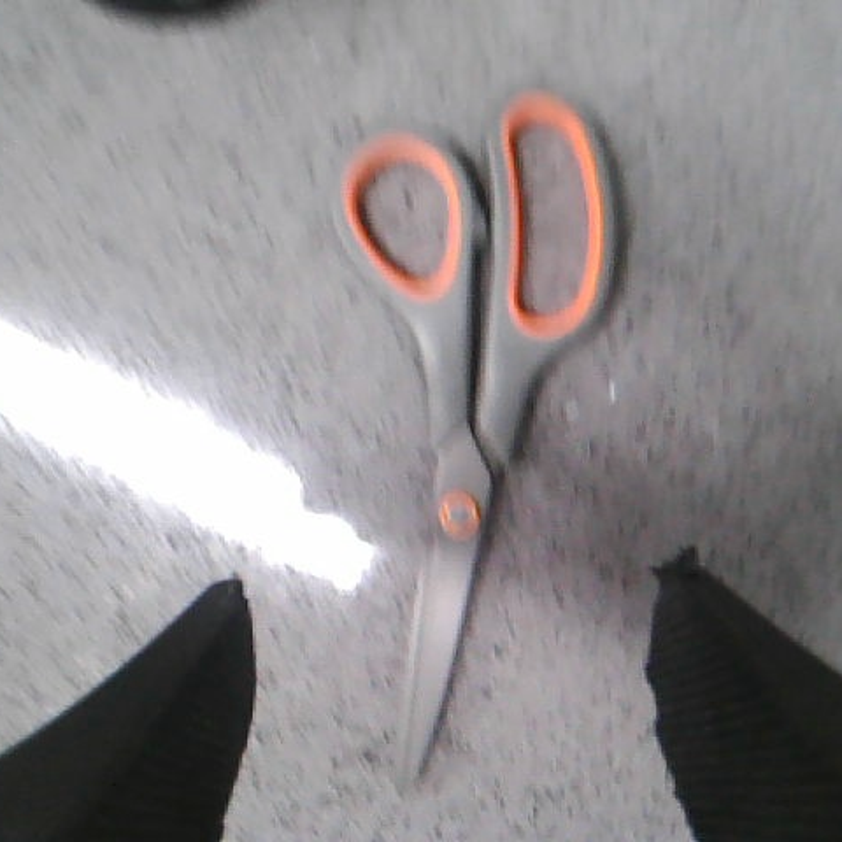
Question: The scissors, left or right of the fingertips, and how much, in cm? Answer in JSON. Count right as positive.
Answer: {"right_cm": 0.5}

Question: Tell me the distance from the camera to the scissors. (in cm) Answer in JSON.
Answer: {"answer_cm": 23.2}

